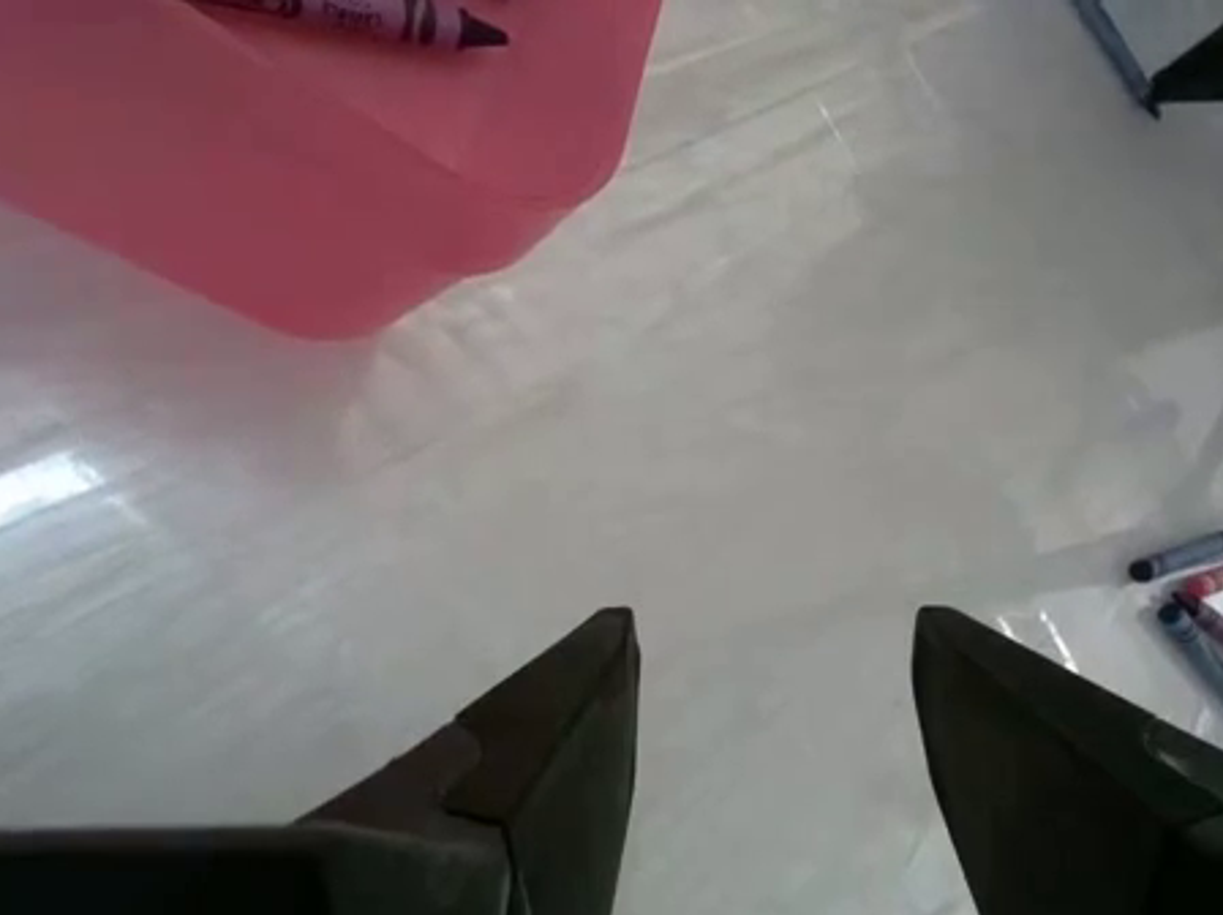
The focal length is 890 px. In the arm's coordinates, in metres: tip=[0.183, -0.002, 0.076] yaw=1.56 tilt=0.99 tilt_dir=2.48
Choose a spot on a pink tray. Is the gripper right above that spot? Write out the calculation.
Pink tray: at (320, 172)
Going straight down, the gripper lands at: (480, 714)
Offset right in the picture: about -0.056 m
Offset up in the picture: about 0.058 m
Picture right, in the arm's axes = (cos(yaw), sin(yaw)) = (cos(1.56), sin(1.56)) = (0.011, 1.000)
Picture up, in the arm's axes = (-sin(yaw), cos(yaw)) = (-1.000, 0.011)
Move = offset right * picture right + offset up * picture up = -0.056 * (0.011, 1.000) + 0.058 * (-1.000, 0.011) = (-0.059, -0.055) m
Target = tip + move = (0.183, -0.002) + (-0.059, -0.055) = (0.124, -0.057) m
Length of the move = sqrt((-0.059)^2 + (-0.055)^2) = 0.081 m
Lined up (within 0.02 m)? 0.081 >= 0.02, so no
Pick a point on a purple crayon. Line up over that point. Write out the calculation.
Purple crayon: at (1210, 622)
Going straight down, the gripper lands at: (480, 714)
Offset right in the picture: about 0.323 m
Offset up in the picture: about 0.066 m
Picture right, in the arm's axes = (cos(yaw), sin(yaw)) = (cos(1.56), sin(1.56)) = (0.011, 1.000)
Picture up, in the arm's axes = (-sin(yaw), cos(yaw)) = (-1.000, 0.011)
Move = offset right * picture right + offset up * picture up = 0.323 * (0.011, 1.000) + 0.066 * (-1.000, 0.011) = (-0.062, 0.324) m
Target = tip + move = (0.183, -0.002) + (-0.062, 0.324) = (0.121, 0.322) m
Length of the move = sqrt((-0.062)^2 + 0.324^2) = 0.330 m
Lined up before the move (within 0.02 m)? 0.330 >= 0.02, so no
